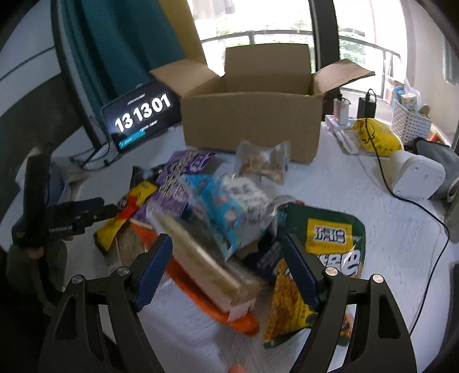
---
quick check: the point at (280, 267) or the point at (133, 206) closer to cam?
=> point at (280, 267)
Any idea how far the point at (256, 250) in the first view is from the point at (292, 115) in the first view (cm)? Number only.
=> 20.9
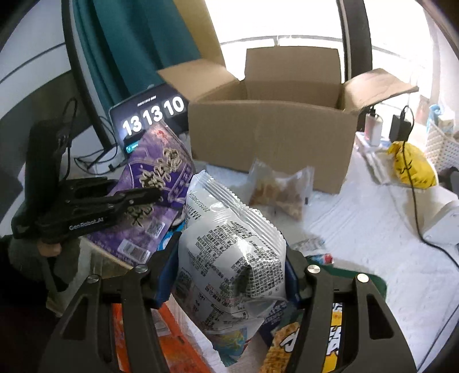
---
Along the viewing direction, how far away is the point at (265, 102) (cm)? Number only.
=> 21.2
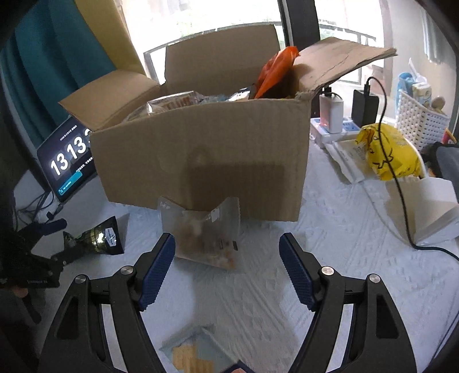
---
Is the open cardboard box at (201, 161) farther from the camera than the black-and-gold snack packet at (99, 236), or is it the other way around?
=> black-and-gold snack packet
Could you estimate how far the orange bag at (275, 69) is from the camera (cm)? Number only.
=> 17.7
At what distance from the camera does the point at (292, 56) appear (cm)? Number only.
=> 16.2
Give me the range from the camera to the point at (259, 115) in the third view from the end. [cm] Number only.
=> 27.3
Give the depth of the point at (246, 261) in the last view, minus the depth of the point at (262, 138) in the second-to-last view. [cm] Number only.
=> -7.1
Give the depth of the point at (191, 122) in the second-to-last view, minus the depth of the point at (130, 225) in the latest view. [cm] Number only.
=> 6.1
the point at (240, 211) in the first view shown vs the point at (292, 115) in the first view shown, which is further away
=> point at (292, 115) in the first view shown
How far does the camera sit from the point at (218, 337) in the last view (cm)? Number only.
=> 11.6
